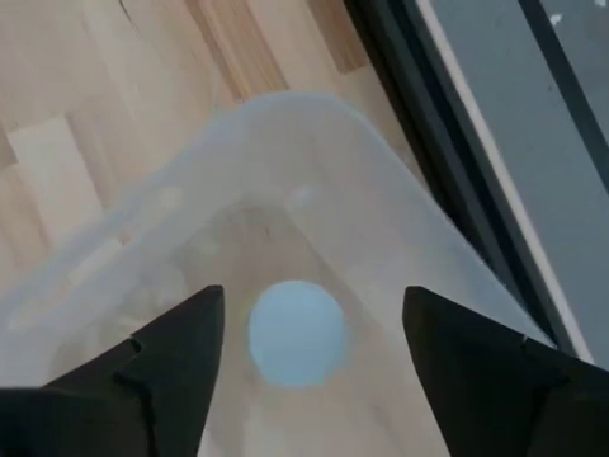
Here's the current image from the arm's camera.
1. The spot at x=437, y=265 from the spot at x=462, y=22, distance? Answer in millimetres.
119 millimetres
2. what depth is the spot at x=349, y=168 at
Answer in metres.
0.185 metres
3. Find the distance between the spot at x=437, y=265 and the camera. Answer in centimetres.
18.8 centimetres
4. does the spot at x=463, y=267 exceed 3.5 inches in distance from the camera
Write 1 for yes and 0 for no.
1
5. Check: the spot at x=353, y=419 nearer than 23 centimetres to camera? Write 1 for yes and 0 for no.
1
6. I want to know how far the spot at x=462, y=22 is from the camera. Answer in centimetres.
20.3 centimetres
